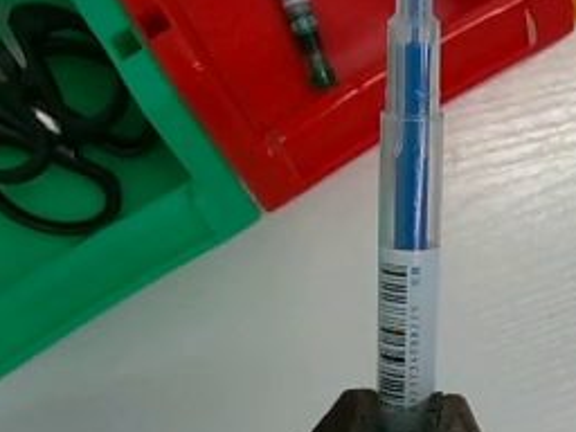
Q: camera to pixel [327, 430] distance pls
(Unit: centimetres) Number only.
A: 12
Q: Pixel [275, 307] or pixel [498, 3], farther from camera?
A: pixel [275, 307]
Q: Taking depth into account, what's the distance between pixel [178, 318] and pixel [223, 282], in centimetres? Number only.
A: 2
Q: What's the z-distance of pixel [178, 318] from the camera, in centimetres? Number only.
A: 32
Q: Please tell me the depth of pixel [223, 282] as seen from the camera. (Unit: centimetres) Number only.
A: 32
